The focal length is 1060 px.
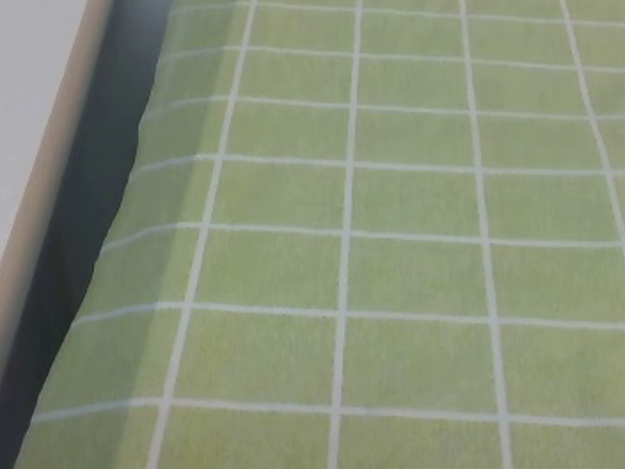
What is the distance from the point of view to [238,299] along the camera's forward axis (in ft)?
1.157

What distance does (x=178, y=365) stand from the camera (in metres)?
0.330

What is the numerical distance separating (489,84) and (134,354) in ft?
0.679

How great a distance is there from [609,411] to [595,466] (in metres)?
0.022

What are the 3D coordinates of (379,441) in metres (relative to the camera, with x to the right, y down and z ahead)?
(0.019, 0.060, 0.306)

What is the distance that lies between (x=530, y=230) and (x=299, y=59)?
0.482 feet

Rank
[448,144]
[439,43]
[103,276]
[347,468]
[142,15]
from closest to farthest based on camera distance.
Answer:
[347,468], [103,276], [448,144], [439,43], [142,15]

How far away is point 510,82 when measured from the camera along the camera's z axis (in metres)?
0.459

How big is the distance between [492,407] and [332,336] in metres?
0.056

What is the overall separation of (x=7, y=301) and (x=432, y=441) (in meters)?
0.154

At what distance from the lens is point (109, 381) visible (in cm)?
32.5

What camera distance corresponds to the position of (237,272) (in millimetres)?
363

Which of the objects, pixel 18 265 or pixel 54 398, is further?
pixel 18 265

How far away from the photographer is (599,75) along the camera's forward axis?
1.518ft

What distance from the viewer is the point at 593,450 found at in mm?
303

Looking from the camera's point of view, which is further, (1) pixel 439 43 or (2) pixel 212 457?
(1) pixel 439 43

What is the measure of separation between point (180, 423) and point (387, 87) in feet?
0.649

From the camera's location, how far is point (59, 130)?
0.444 meters

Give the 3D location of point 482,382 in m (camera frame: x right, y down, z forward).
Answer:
(0.052, 0.046, 0.323)

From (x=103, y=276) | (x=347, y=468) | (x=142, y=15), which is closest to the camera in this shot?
(x=347, y=468)

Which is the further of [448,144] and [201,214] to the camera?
[448,144]

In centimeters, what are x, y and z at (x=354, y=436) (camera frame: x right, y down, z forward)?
(1.2, 5.8, 30.8)

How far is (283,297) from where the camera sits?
353mm
